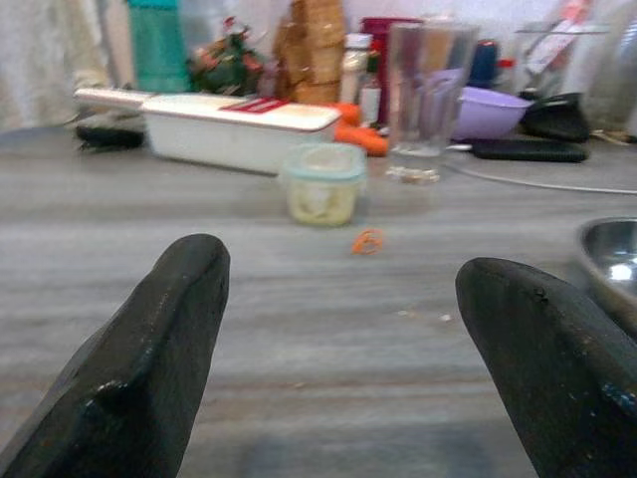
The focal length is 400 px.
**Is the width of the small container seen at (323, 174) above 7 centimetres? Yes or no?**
No

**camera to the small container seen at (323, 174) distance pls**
Looks like 29.0 centimetres.

